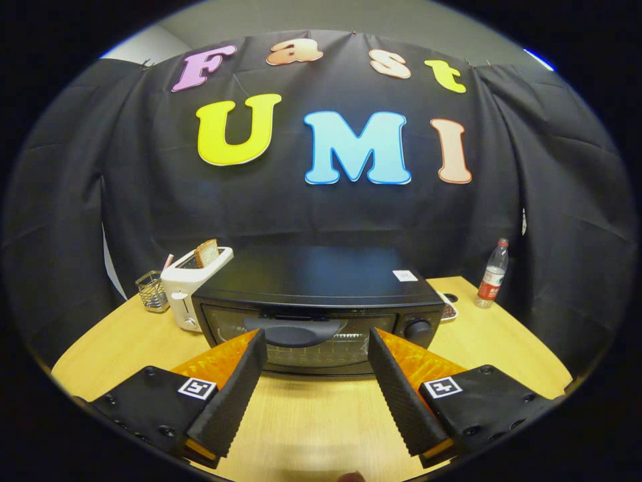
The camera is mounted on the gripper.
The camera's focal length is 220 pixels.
**Question:** Compute the depth of the toaster oven near <318, 314> in camera coordinates. Report lengths in mm. Roughly is fine. Return JSON.
**Answer:** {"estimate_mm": 212}

**Question:** Depth of the white toaster near <189, 285> from the viewer? Report lengths in mm. Roughly is fine. Return JSON.
**Answer:** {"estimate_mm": 319}

**Question:** Camera-to-surface at <393, 94> range? Report lengths in mm. Roughly is fine. Return JSON.
**Answer:** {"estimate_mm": 609}

